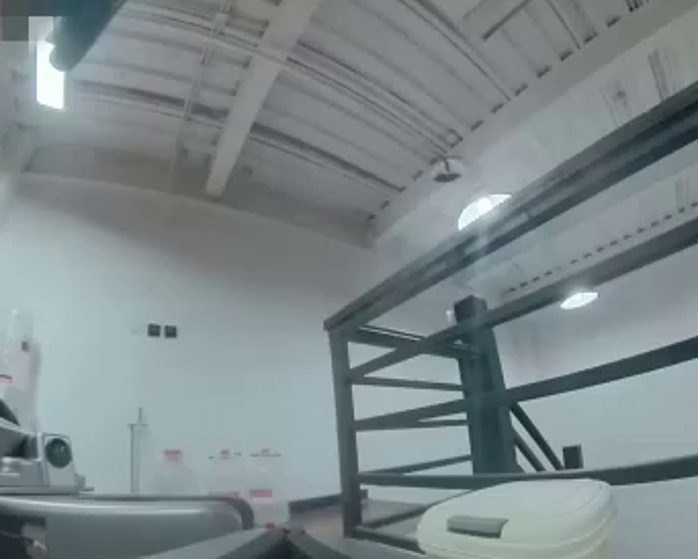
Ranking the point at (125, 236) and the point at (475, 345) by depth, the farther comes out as the point at (125, 236).
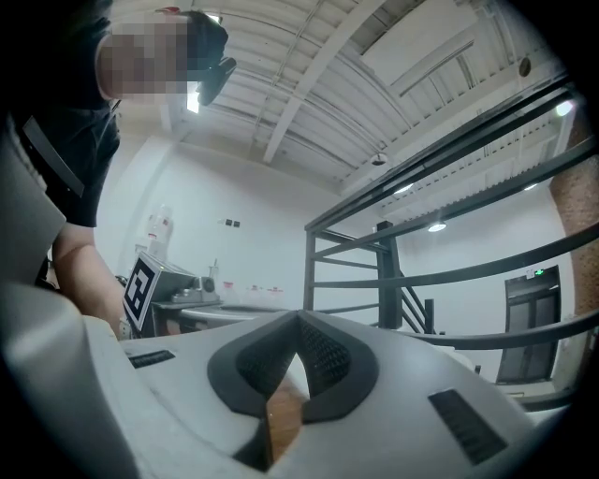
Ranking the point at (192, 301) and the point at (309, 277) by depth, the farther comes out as the point at (309, 277).
